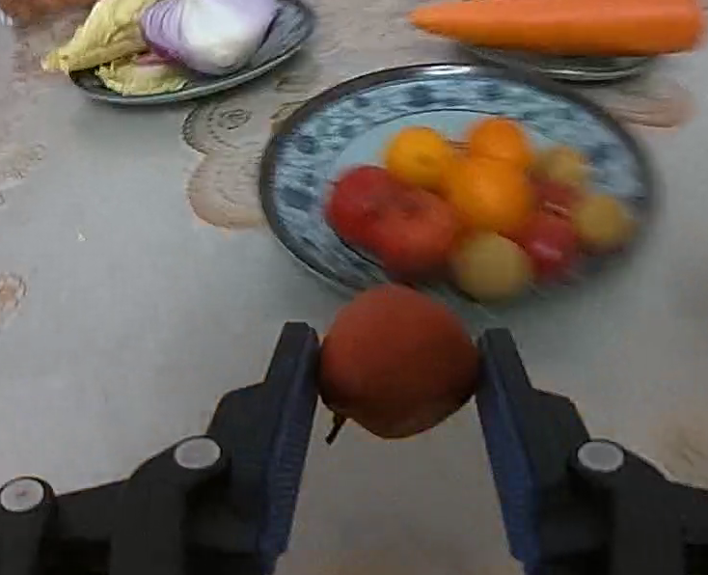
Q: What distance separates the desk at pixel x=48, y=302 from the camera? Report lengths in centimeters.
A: ~23.4 cm
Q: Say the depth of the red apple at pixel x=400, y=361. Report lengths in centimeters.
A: ~11.6 cm
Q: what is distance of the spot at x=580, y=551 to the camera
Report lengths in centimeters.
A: ~6.9 cm
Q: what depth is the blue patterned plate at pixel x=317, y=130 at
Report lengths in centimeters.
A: ~28.6 cm
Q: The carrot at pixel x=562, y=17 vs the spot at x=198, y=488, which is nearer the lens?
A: the spot at x=198, y=488
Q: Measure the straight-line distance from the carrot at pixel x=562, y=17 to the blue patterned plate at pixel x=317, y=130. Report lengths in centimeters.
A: ~15.8 cm
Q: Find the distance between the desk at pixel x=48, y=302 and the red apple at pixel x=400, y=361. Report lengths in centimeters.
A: ~18.4 cm
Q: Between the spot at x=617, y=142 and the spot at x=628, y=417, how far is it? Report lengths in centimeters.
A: ~14.1 cm
